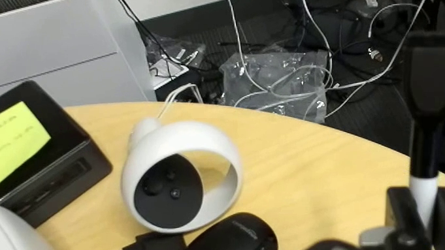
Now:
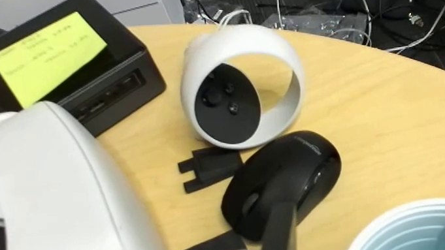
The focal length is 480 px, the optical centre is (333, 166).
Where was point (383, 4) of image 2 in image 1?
[343, 40]
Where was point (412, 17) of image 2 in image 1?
[371, 52]
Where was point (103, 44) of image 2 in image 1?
[47, 136]
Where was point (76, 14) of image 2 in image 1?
[21, 103]
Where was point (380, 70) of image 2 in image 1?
[319, 145]
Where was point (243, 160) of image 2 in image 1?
[186, 242]
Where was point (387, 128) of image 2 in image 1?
[322, 204]
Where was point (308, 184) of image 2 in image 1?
out of view
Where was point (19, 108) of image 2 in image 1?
out of view
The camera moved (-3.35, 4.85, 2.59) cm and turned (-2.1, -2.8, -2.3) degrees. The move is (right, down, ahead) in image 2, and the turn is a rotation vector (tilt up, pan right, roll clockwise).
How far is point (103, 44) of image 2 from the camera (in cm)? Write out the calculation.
Match in image 1: (47, 136)
Lens distortion: small
Corrected for the turn = (47, 136) rotated by (2.1, 2.8, 2.3) degrees = (79, 109)
Disparity in y = 109 - 44 = 65 px
Pixels from centre = 109 - 166 = -57 px
Depth = (focal length · move down - pixels from centre · move ahead) / disparity = (480 · 4.85 - (-57) · 2.59) / 65 = (2328 - (-147.63)) / 65 = 2475.63 / 65 = 38.1 cm
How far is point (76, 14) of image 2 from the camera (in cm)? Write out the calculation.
Match in image 1: (21, 103)
Lens distortion: small
Corrected for the turn = (21, 103) rotated by (2.1, 2.8, 2.3) degrees = (55, 75)
Disparity in y = 75 - 14 = 61 px
Pixels from centre = 75 - 166 = -91 px
Depth = (focal length · move down - pixels from centre · move ahead) / disparity = (480 · 4.85 - (-91) · 2.59) / 61 = (2328 - (-235.69)) / 61 = 2563.69 / 61 = 42.0 cm
